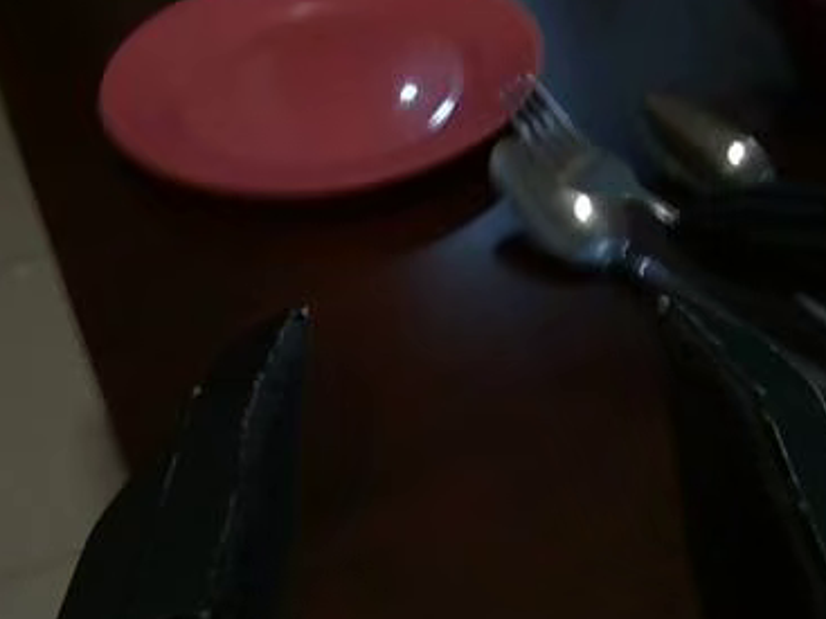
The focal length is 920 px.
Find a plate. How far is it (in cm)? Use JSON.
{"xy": [320, 77], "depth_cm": 45.9}
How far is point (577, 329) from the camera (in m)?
0.320
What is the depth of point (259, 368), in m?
0.092
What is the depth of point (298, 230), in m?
0.369
